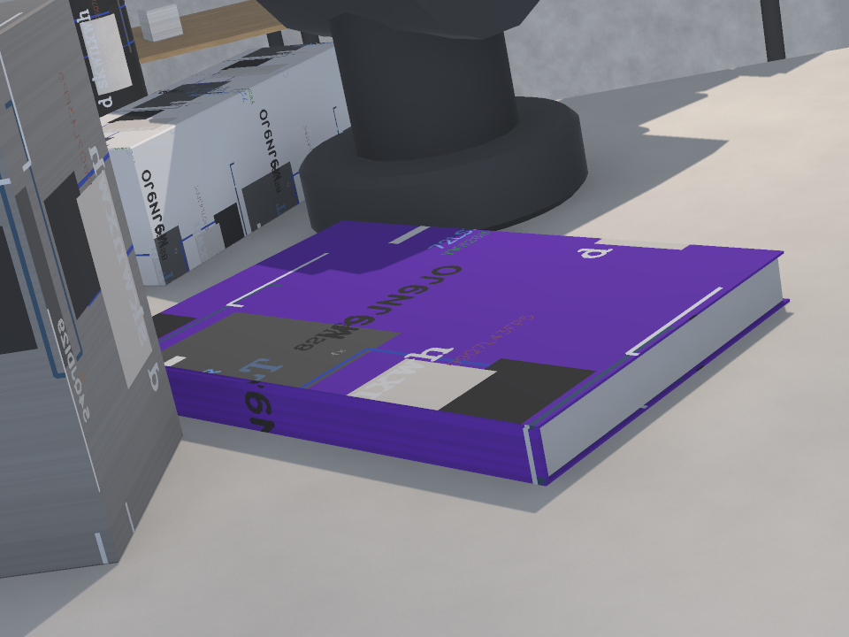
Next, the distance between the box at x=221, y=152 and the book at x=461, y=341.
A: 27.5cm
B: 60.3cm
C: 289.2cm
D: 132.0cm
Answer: A
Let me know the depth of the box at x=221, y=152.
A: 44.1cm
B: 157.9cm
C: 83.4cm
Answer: C
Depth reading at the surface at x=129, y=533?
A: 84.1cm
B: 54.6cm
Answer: B
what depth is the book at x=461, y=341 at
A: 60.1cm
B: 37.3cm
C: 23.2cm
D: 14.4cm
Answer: A
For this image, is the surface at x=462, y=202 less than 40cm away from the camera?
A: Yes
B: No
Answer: B
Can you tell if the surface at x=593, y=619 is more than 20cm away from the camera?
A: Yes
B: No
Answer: A
